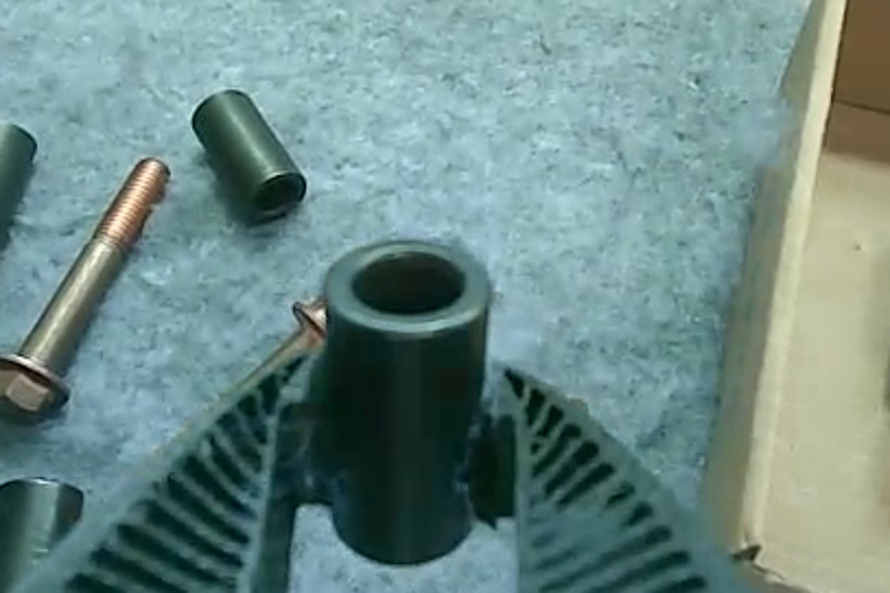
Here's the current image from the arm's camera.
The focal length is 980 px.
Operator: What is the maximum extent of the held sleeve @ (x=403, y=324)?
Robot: 39 mm, roughly.
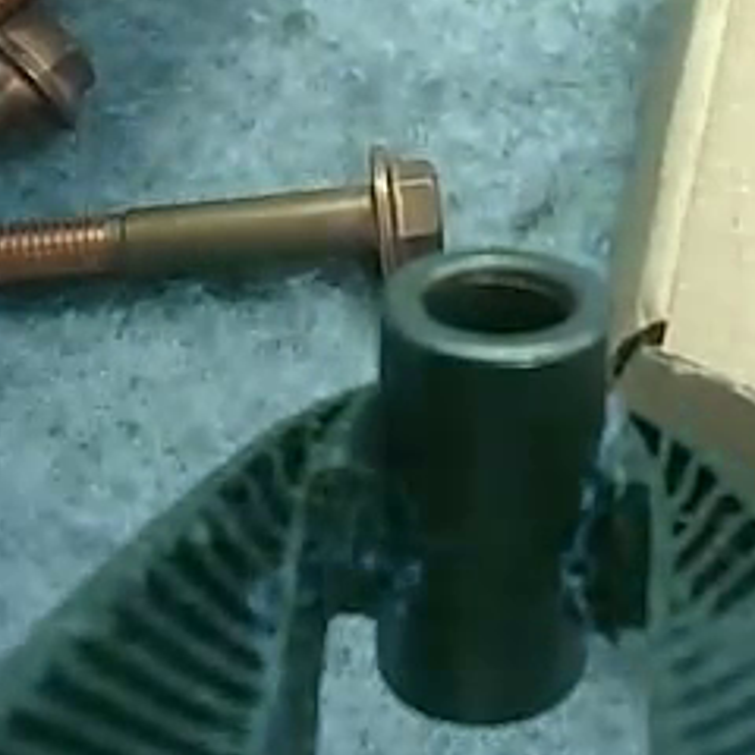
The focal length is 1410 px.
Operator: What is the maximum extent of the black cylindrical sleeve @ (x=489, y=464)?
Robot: 39 mm, roughly.
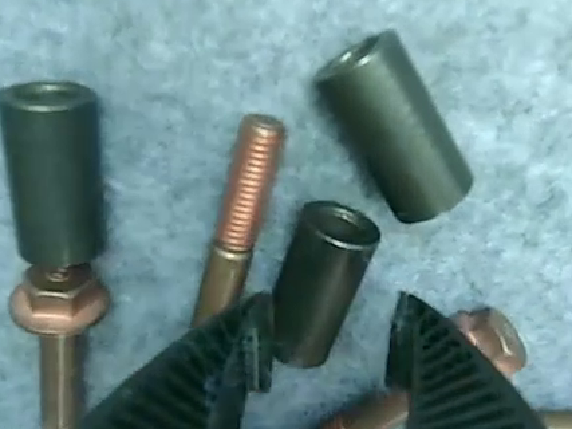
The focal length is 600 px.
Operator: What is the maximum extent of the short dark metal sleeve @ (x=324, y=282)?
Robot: 38 mm, roughly.
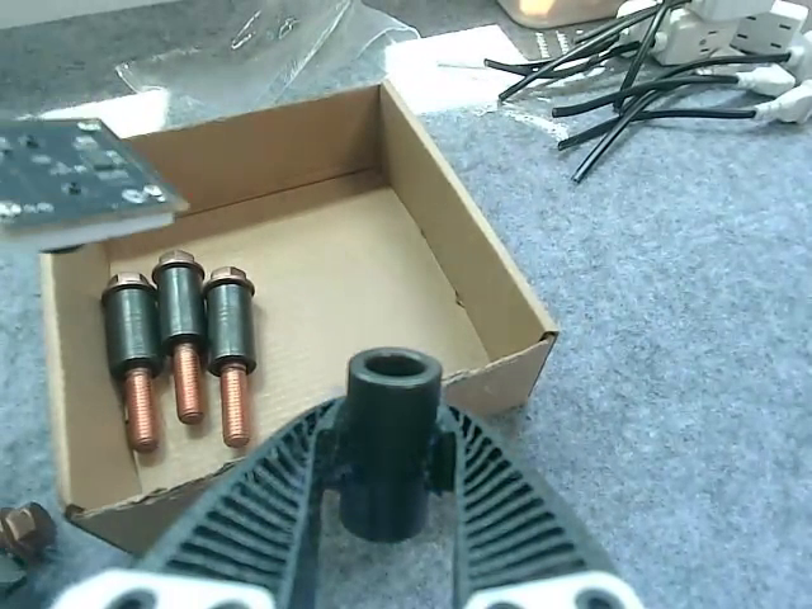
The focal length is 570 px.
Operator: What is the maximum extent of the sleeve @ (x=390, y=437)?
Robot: 40 mm, roughly.
